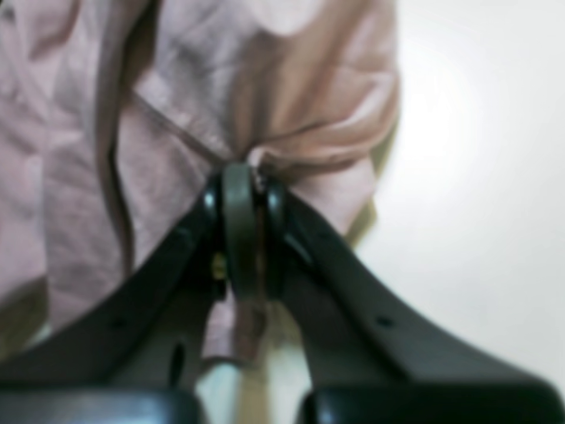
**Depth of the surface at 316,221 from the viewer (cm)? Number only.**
9.0

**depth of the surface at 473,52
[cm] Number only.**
13.1

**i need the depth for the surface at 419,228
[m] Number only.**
0.124

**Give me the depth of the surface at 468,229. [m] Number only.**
0.118

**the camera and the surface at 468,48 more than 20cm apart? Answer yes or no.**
no

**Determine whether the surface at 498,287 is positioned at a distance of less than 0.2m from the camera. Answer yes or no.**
yes

